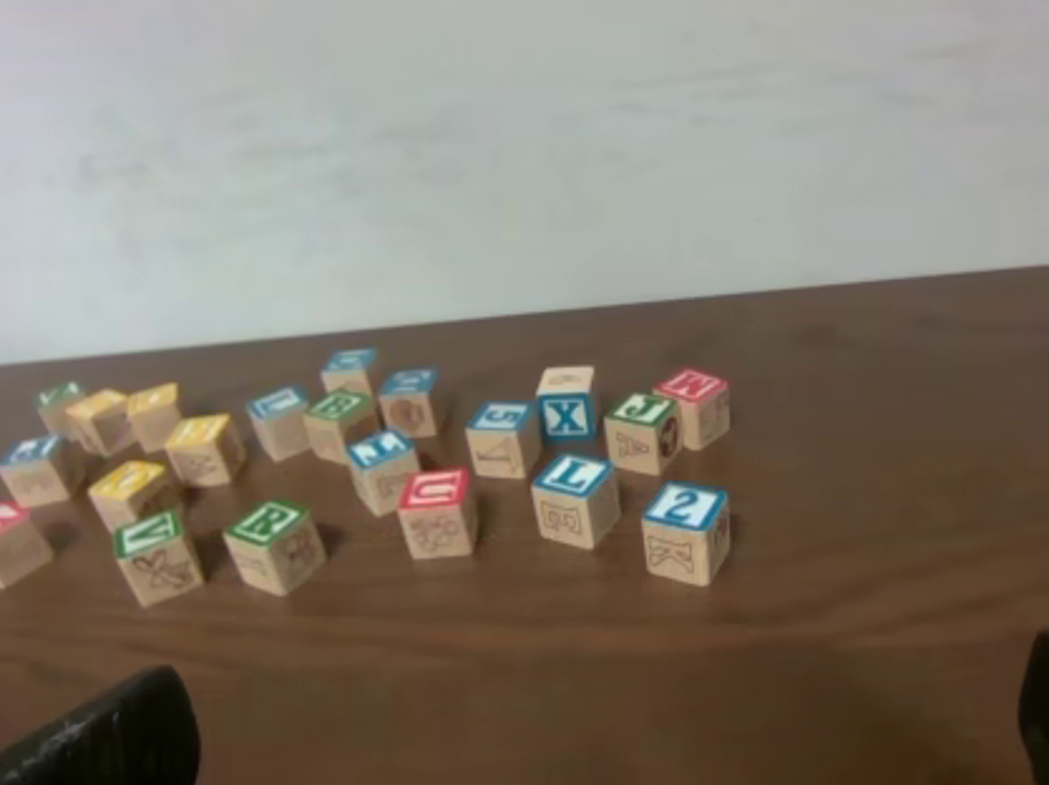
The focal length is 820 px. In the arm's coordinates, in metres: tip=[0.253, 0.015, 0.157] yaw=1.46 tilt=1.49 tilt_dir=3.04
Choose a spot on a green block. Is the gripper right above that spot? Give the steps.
Green block: pixel (272, 519)
Spot straight below the gripper: below the picture
Offset right in the picture ≈ -0.164 m
Offset up in the picture ≈ 0.246 m
Picture right, in the arm's axes = (cos(yaw), sin(yaw)) = (cos(1.46), sin(1.46)) = (0.111, 0.994)
Picture up, in the arm's axes = (-sin(yaw), cos(yaw)) = (-0.994, 0.111)
Move = offset right · picture right + offset up · picture up = -0.164 · (0.111, 0.994) + 0.246 · (-0.994, 0.111) = (-0.263, -0.136) m
New position = tip + move = (0.253, 0.015) + (-0.263, -0.136) = (-0.010, -0.121) m
Distance to move = √((-0.263)² + (-0.136)²) = 0.296 m
Lined up (within 0.02 m)? 0.296 ≥ 0.02, so no
